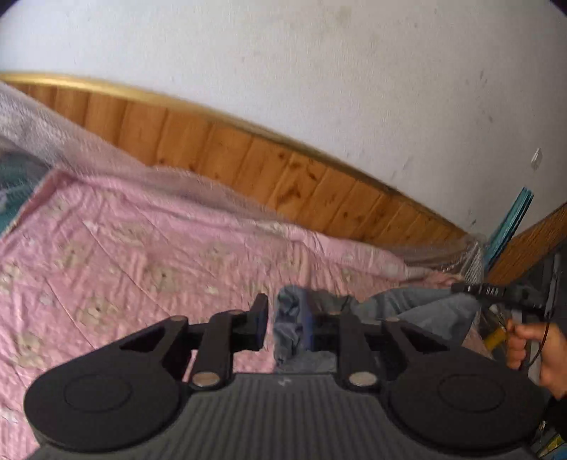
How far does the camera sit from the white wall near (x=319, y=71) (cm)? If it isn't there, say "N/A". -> 41.6 centimetres
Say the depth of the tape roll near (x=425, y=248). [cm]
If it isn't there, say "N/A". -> N/A
